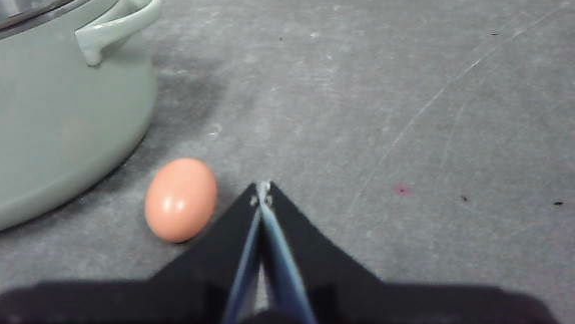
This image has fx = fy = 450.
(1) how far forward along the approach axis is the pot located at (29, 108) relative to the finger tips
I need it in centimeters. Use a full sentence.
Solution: Along the gripper's pointing direction, the pot located at (29, 108) lies ahead of the fingertips by 13.1 centimeters.
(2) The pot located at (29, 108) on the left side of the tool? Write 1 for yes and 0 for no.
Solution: 1
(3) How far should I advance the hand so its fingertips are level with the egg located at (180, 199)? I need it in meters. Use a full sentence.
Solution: Only counting the approach direction, the egg located at (180, 199) is forward of the fingertip plane by 0.115 meters.
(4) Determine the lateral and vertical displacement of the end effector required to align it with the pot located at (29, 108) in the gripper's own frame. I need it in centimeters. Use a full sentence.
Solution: To center the pot located at (29, 108) on the tool axis, the gripper moves 13.5 centimeters left and 2.4 centimeters down.
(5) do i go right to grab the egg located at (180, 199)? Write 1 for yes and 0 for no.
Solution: 0
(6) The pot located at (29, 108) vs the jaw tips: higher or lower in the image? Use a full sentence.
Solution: The pot located at (29, 108) is higher in the image.
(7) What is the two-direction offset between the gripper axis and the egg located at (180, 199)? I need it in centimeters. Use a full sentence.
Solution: Aligning the claw with the egg located at (180, 199) in the gripper frame takes 4.8 centimeters left and 7.5 centimeters down.
